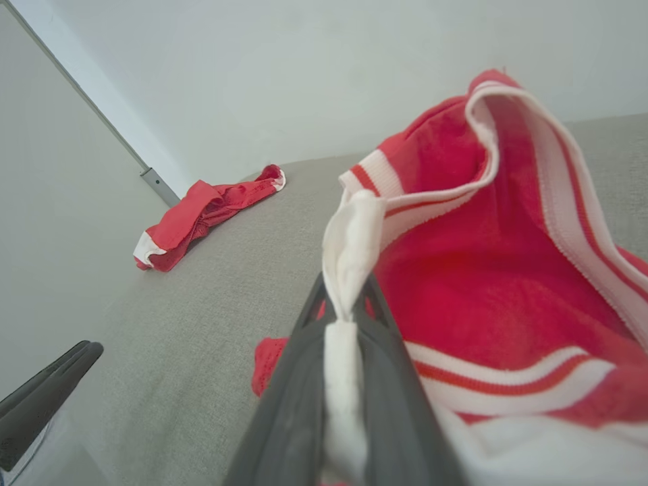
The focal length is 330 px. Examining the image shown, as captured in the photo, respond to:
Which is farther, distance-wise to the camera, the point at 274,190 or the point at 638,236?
the point at 274,190

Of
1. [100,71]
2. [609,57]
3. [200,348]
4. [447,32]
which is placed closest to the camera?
[200,348]

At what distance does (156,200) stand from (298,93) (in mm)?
693

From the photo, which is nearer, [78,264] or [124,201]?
[78,264]

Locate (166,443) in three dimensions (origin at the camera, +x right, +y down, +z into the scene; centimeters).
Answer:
(-13.0, 16.5, 26.8)

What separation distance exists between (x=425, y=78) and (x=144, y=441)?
593mm

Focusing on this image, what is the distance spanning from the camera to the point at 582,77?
1.320 ft

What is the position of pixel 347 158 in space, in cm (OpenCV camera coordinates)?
(3.8, -13.1, 50.8)

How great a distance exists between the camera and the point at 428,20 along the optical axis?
18.56 inches

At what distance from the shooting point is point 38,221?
0.91 metres

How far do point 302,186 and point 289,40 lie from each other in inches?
12.59

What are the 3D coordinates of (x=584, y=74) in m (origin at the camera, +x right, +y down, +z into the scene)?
(0.341, -0.223, 0.400)

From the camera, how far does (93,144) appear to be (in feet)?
3.32

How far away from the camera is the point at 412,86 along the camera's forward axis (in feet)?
1.78

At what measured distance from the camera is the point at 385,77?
56.2cm

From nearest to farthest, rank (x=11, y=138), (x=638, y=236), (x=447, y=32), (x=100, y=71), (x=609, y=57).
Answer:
(x=638, y=236)
(x=609, y=57)
(x=447, y=32)
(x=11, y=138)
(x=100, y=71)

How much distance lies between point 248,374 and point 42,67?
110.2cm

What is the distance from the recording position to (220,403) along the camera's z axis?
0.849 ft

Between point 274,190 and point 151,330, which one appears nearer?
point 151,330

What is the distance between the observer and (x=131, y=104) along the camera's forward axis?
1.05 meters

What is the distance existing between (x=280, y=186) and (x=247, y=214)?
0.07 m

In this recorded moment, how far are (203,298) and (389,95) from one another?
453 millimetres

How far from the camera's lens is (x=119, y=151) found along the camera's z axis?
1062mm
